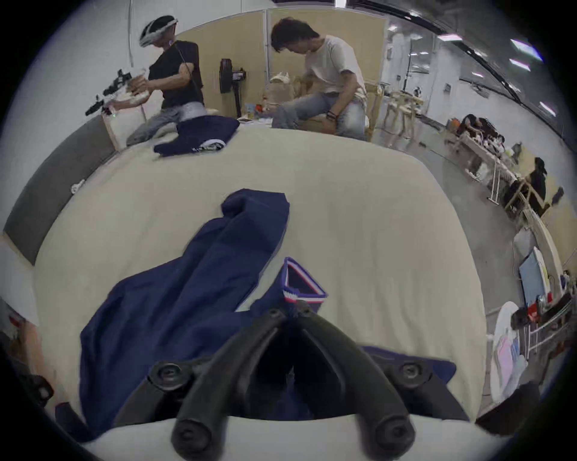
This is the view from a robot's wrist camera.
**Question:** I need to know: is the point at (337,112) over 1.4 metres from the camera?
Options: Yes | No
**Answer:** No

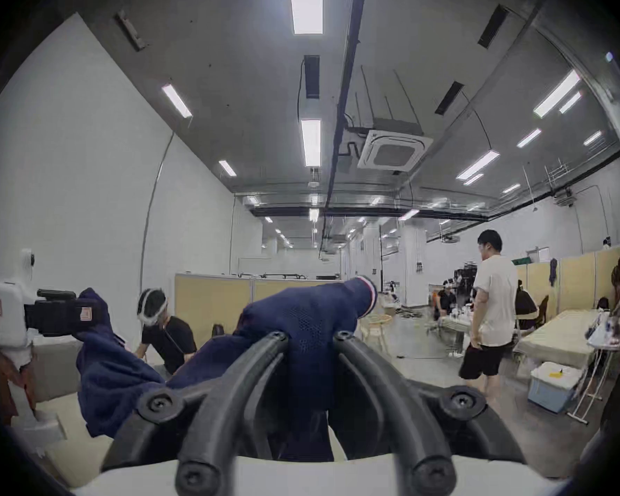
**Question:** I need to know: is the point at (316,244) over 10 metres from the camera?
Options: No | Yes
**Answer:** No

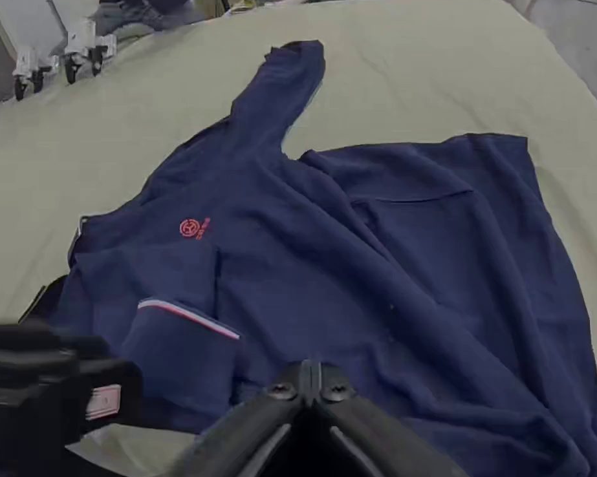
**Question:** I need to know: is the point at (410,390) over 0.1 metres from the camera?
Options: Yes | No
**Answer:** Yes

